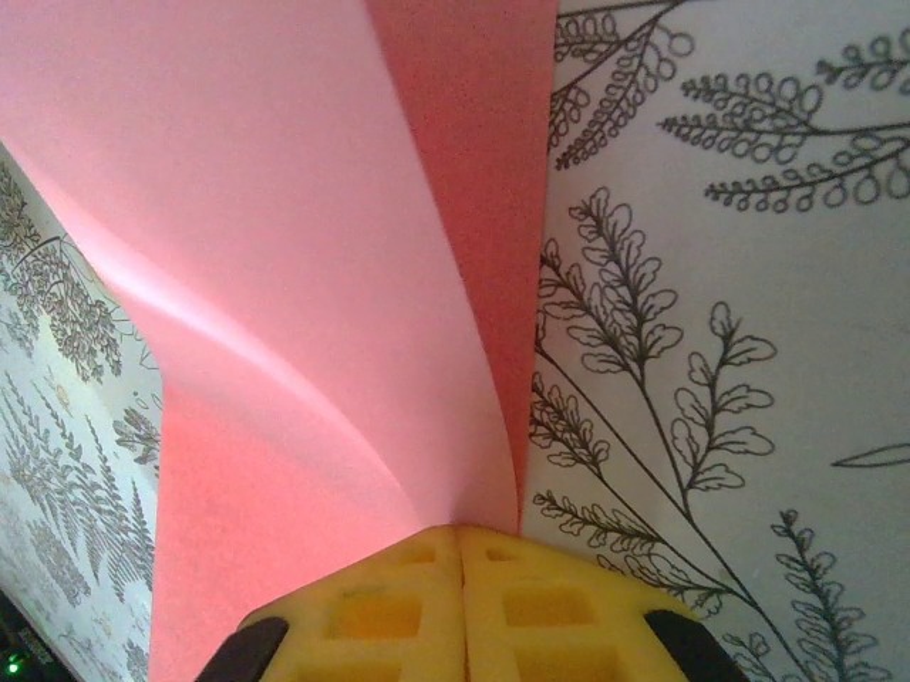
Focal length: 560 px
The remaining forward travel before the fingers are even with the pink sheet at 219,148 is 0.7 inches.
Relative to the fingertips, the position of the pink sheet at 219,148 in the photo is higher.
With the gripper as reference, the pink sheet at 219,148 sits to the left.
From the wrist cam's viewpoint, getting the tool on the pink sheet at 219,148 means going up.
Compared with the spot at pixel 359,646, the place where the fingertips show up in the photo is higher.
